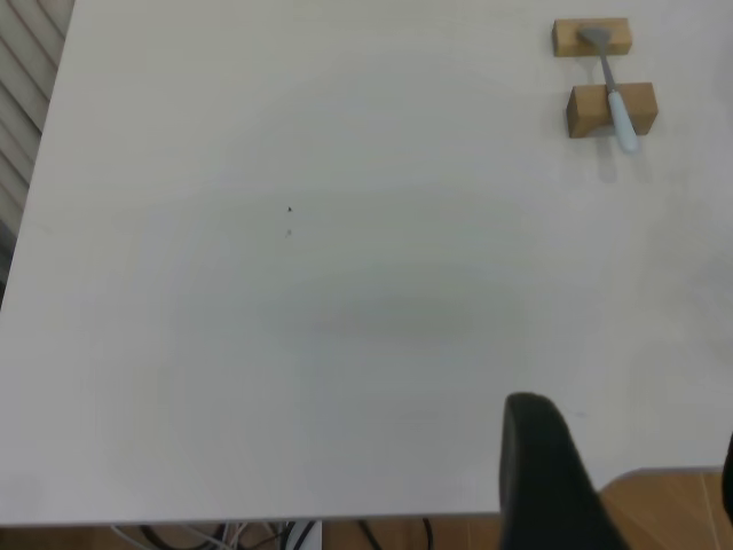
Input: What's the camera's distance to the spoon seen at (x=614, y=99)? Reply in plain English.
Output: The spoon seen at (x=614, y=99) has a depth from the camera of 530 mm.
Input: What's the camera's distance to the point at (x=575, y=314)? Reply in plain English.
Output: The point at (x=575, y=314) has a depth from the camera of 495 mm.
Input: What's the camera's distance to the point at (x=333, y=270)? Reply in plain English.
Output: The point at (x=333, y=270) has a depth from the camera of 522 mm.
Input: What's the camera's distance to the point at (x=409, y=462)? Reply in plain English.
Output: The point at (x=409, y=462) has a depth from the camera of 460 mm.
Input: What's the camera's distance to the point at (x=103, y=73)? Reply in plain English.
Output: The point at (x=103, y=73) has a depth from the camera of 616 mm.
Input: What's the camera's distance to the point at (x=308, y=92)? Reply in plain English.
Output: The point at (x=308, y=92) has a depth from the camera of 594 mm.
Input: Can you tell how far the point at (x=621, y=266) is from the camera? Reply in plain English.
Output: Measured from the camera, the point at (x=621, y=266) is 508 mm away.
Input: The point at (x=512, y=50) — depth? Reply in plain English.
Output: The point at (x=512, y=50) appears at a camera distance of 599 mm.
